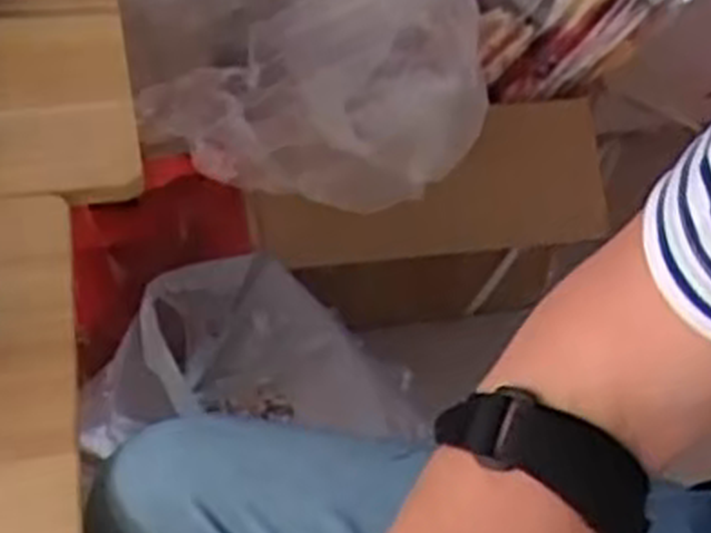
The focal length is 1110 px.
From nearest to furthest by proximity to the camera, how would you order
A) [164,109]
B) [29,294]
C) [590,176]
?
[29,294]
[164,109]
[590,176]

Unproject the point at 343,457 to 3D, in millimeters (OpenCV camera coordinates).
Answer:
(-6, 93, 541)

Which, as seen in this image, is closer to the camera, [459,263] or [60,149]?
[60,149]

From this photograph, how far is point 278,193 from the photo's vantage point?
106.3cm

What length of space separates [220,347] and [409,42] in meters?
0.364

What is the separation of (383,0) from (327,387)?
1.251ft

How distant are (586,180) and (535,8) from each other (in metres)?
0.199

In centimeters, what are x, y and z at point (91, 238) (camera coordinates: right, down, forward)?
(-27.6, -2.9, 115.4)

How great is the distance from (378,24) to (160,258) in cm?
34.8

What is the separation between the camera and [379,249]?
1.182m

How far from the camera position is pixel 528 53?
1218 mm

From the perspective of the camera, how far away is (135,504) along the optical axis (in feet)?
1.765

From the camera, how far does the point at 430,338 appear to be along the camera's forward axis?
1.361m

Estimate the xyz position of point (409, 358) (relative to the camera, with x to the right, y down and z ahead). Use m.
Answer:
(0.064, 0.109, 1.330)

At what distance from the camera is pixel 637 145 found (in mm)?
1433

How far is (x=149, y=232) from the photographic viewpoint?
118.5 cm

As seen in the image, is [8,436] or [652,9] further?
[652,9]

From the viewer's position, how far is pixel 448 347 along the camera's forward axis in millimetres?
1344

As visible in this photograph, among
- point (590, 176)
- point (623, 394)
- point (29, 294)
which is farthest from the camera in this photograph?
point (590, 176)

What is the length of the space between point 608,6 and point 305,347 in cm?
49.1

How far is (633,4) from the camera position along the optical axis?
3.901 feet

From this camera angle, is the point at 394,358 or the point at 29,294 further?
the point at 394,358

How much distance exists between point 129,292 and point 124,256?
0.152 ft
